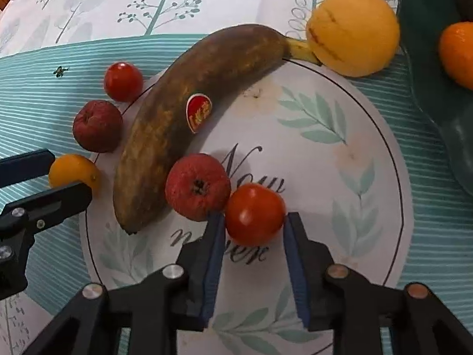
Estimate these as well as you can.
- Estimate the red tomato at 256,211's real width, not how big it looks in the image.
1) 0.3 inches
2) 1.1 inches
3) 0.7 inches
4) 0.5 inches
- 2
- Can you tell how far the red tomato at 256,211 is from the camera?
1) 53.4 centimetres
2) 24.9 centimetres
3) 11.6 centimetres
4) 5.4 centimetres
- 3
